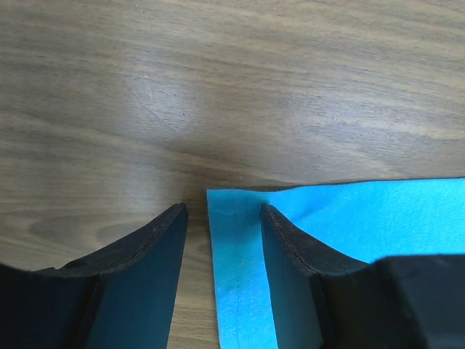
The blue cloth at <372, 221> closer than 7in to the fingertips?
yes
